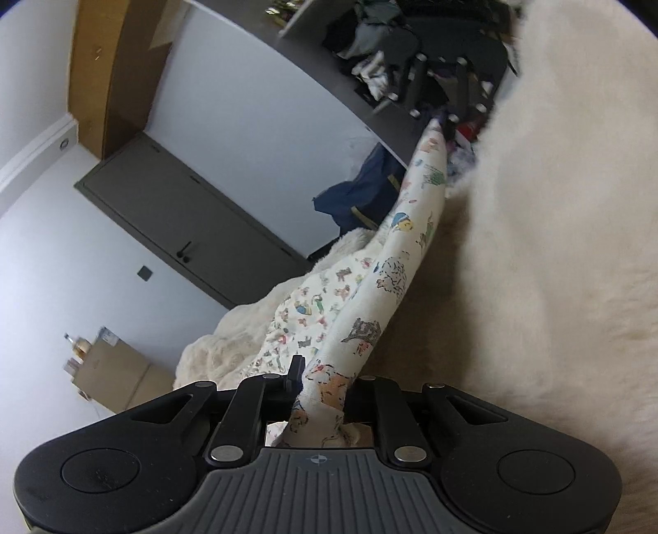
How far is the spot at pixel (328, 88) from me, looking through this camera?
~1110 millimeters
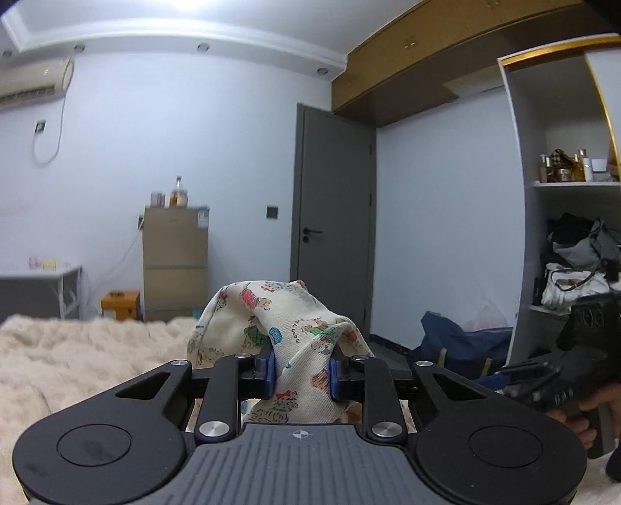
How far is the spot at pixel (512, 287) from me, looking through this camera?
~1283 millimeters
